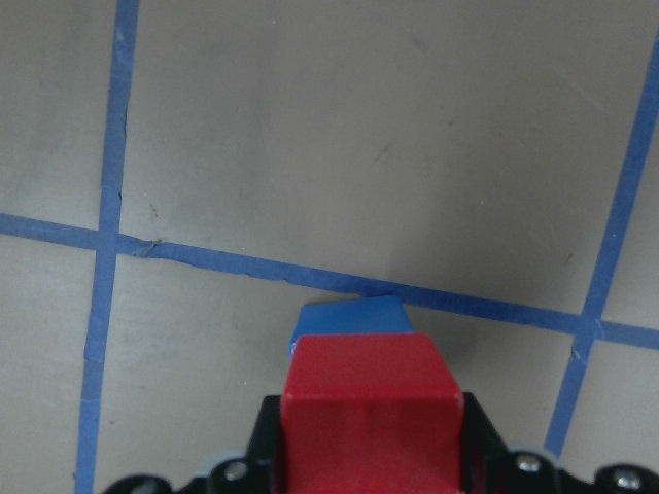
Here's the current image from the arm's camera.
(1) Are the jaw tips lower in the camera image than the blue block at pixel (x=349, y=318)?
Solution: yes
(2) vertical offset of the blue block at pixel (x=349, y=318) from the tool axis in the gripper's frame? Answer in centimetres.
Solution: up by 2.3 centimetres
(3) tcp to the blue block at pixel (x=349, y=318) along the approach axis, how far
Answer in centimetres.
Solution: 5.0 centimetres
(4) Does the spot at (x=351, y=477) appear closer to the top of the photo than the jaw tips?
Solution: no
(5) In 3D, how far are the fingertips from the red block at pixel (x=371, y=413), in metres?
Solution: 0.039 metres
